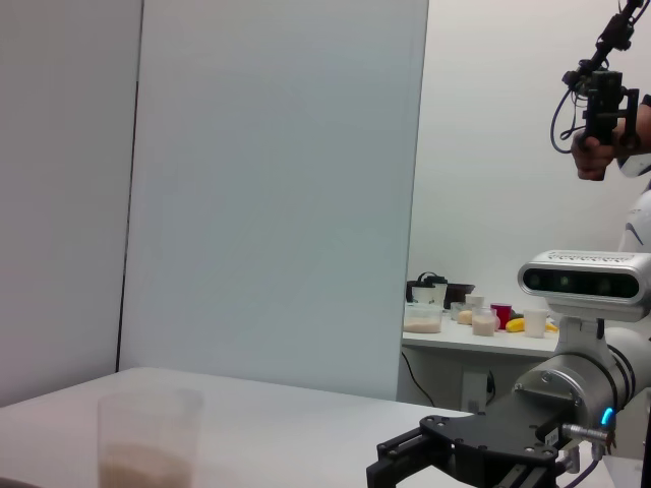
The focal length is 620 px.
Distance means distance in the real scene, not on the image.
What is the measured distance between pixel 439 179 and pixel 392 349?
193.3 centimetres

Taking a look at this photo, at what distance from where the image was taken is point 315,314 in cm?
79.9

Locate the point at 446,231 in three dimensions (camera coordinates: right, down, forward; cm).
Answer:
(53.7, -6.5, 261.2)

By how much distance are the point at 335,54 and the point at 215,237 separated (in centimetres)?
28.5

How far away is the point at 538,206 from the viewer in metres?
2.518

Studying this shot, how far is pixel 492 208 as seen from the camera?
2562 mm

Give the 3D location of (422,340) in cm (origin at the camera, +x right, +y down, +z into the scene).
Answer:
(32.2, 29.0, 191.9)

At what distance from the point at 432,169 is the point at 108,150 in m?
1.977

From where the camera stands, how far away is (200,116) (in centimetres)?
83.7

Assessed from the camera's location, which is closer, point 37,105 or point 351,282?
point 37,105

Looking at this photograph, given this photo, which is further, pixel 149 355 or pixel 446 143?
pixel 446 143

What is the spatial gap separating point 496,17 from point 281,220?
2101 millimetres

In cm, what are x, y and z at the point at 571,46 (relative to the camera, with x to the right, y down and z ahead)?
(99.8, -79.4, 247.6)

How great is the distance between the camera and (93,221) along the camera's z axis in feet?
2.581

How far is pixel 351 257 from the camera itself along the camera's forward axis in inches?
30.86

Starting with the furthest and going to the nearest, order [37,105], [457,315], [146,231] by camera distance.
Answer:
[457,315] → [146,231] → [37,105]

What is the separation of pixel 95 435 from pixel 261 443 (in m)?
0.154

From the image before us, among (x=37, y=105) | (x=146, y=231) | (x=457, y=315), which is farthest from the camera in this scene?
(x=457, y=315)

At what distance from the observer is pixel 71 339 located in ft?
2.522

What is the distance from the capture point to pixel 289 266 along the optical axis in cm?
80.7

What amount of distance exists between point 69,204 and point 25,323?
0.483ft

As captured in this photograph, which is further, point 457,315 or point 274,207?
point 457,315

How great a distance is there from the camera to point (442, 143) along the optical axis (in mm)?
2608
